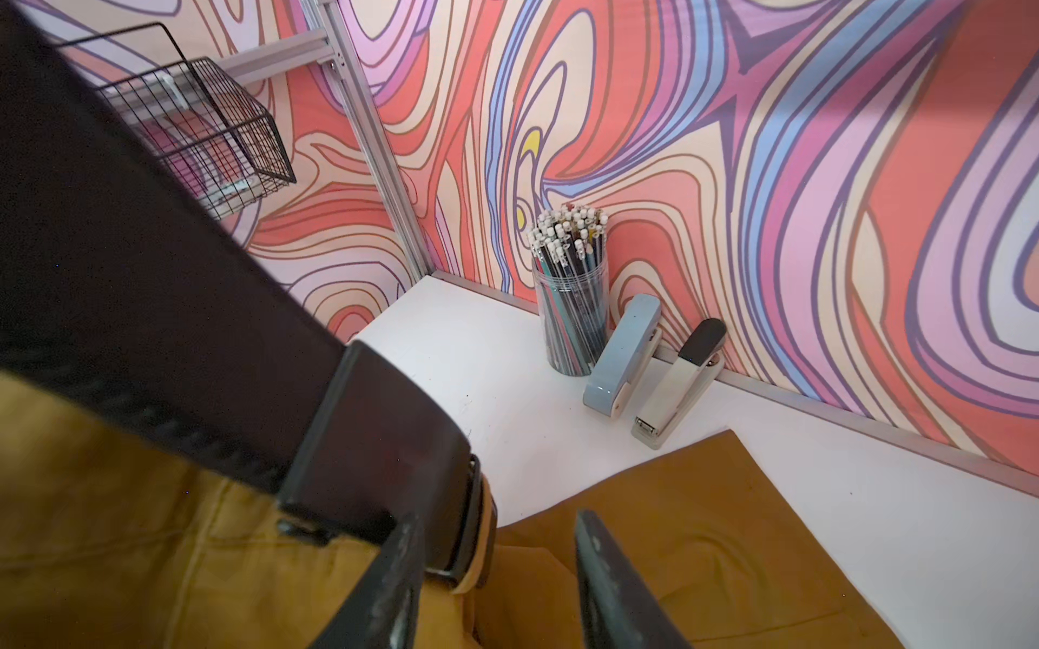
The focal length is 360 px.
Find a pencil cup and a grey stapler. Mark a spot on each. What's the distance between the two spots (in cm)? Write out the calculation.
Pencil cup: pixel (571, 298), depth ≈ 40.2 cm
Grey stapler: pixel (698, 366), depth ≈ 39.3 cm
Difference in the image plane ≈ 15.3 cm
Depth difference = 40.2 − 39.3 = 0.9 cm
Distance = √(difference in the image plane² + depth difference²) = √(15.3² + 0.9²) = 15.3 cm
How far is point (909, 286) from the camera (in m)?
0.31
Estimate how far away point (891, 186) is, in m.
0.28
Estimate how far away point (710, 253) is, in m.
0.40
